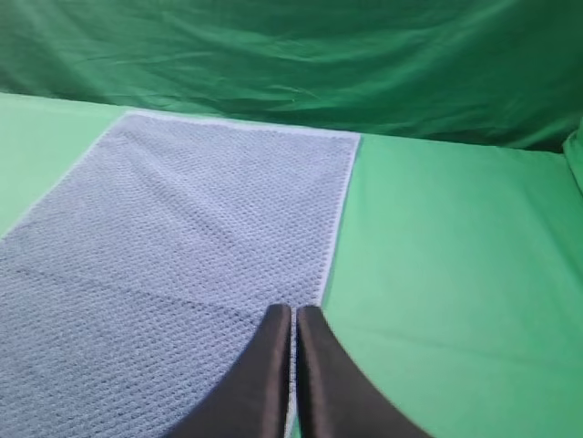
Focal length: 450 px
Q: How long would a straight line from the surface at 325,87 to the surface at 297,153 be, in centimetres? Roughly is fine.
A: Approx. 13 cm.
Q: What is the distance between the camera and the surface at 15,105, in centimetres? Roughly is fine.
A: Approx. 81 cm.
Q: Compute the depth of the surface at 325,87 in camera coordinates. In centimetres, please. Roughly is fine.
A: Approx. 71 cm.
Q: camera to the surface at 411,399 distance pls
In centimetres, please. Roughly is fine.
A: Approx. 38 cm.
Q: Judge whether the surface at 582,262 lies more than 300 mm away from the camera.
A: Yes.
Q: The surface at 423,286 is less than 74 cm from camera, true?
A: Yes.
